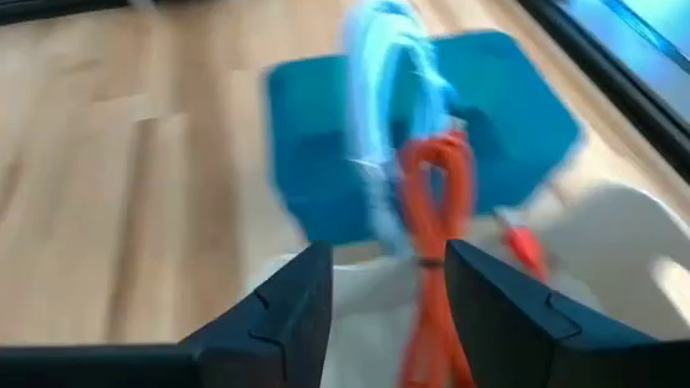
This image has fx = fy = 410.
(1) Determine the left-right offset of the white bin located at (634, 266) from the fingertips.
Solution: 131 millimeters right
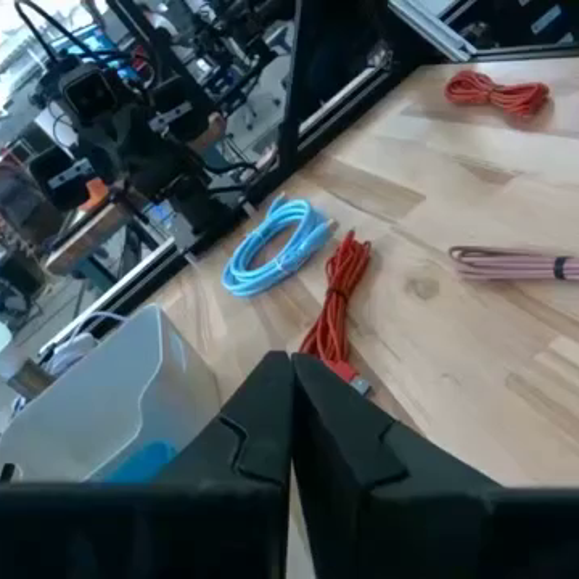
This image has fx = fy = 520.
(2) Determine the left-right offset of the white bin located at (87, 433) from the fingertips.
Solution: 168 millimeters left
